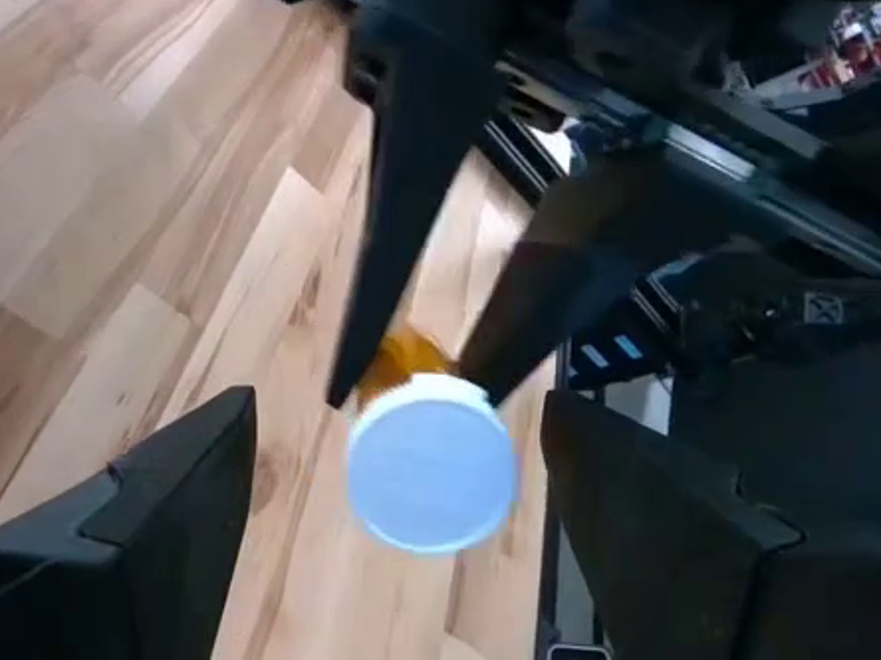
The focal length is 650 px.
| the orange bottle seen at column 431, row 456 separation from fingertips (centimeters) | 0.7 |
